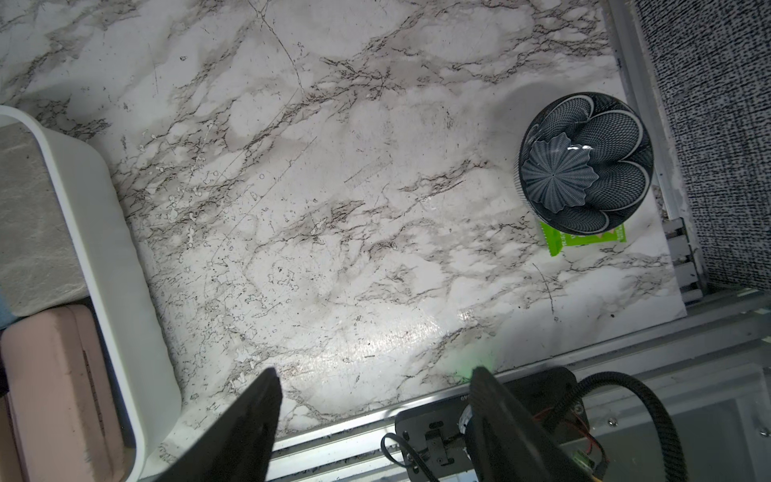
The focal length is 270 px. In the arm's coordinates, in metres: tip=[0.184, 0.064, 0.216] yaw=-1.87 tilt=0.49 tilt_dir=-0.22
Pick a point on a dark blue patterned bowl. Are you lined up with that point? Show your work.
Dark blue patterned bowl: pixel (584, 163)
Spot straight below the gripper: (386, 288)
Error right in the picture: about 0.200 m
Error up in the picture: about 0.124 m
Picture right, in the arm's axes = (cos(yaw), sin(yaw)) = (cos(-1.87), sin(-1.87)) = (-0.295, -0.956)
Picture up, in the arm's axes = (-sin(yaw), cos(yaw)) = (0.956, -0.295)
Move = error right * picture right + error up * picture up = 0.200 * (-0.295, -0.956) + 0.124 * (0.956, -0.295) = (0.060, -0.228) m
Goal = tip + move = (0.184, 0.064) + (0.060, -0.228) = (0.244, -0.164) m
Distance to move = sqrt(0.060^2 + (-0.228)^2) = 0.236 m
Lined up (within 0.02 m)? 0.236 >= 0.02, so no
